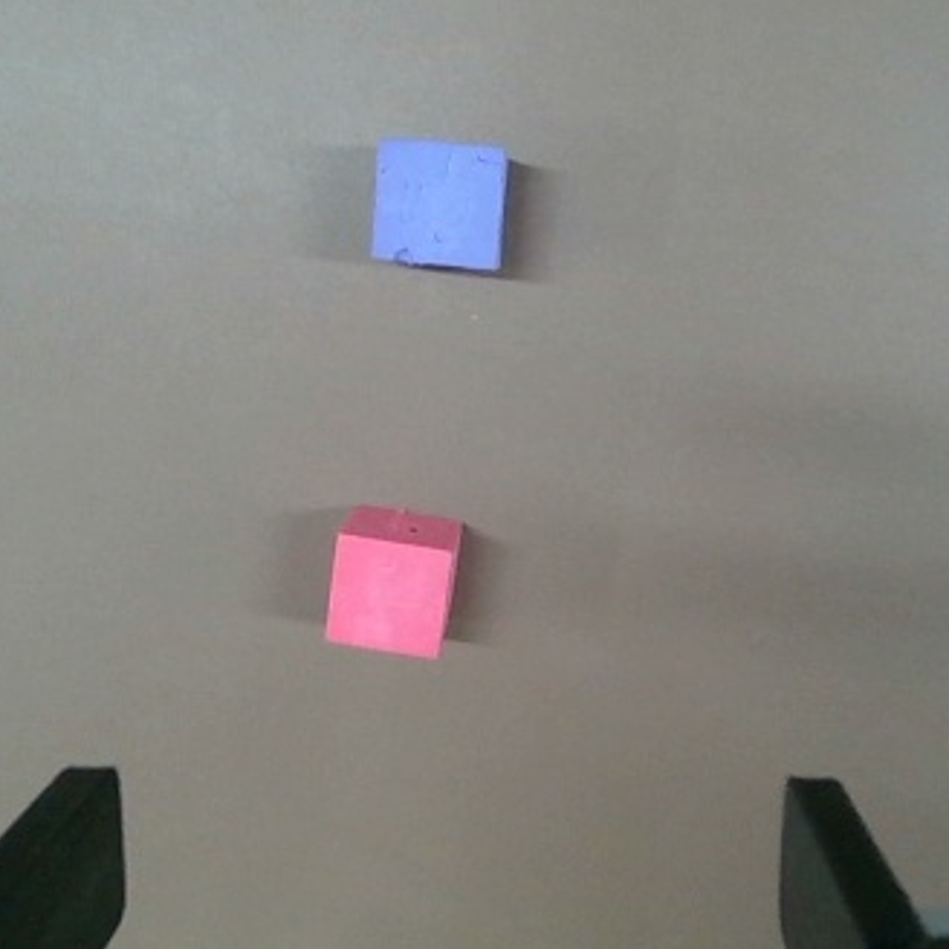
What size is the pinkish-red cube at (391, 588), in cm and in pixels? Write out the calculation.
Real size ~ 7.6 cm
Endpoints: (381, 650), (404, 510)
Apparent size = sqrt((404 - 381)**2 + (650 - 510)**2) = 142 px
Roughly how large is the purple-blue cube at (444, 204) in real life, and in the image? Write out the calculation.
Real size ~ 6.0 cm
Endpoints: (378, 200), (502, 208)
Apparent size = sqrt((502 - 378)**2 + (208 - 200)**2) = 124 px
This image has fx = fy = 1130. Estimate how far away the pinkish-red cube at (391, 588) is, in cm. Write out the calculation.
Distance from the camera = focal length * real size / apparent size = 1130 * 7.6 / 142 = 60.5 cm
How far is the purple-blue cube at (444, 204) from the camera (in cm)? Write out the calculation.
Distance from the camera = focal length * real size / apparent size = 1130 * 6.0 / 124 = 54.7 cm
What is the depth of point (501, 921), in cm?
66.6
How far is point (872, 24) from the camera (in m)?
0.582
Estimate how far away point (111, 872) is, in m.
0.150
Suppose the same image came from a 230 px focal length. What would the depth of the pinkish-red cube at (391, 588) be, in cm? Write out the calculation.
Distance from the camera = focal length * real size / apparent size = 230 * 7.6 / 142 = 12.3 cm
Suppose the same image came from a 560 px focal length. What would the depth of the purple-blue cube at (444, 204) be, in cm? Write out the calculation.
Distance from the camera = focal length * real size / apparent size = 560 * 6.0 / 124 = 27.1 cm
